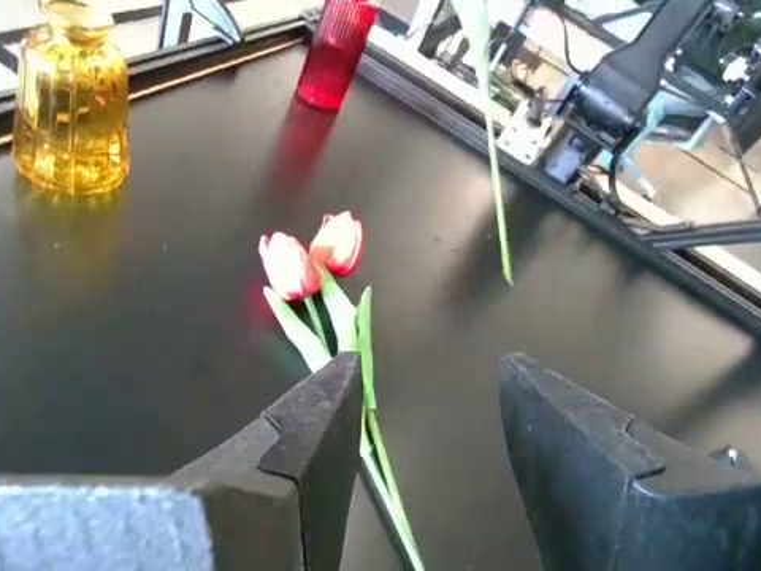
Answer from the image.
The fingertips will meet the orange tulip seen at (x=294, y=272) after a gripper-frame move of 7.3 centimeters left, 4.7 centimeters down and 21.9 centimeters forward.
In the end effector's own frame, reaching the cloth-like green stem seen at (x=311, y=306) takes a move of 6.4 centimeters left, 7.3 centimeters down and 22.3 centimeters forward.
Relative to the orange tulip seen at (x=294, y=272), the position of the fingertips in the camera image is lower.
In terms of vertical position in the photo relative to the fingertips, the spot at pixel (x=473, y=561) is further down.
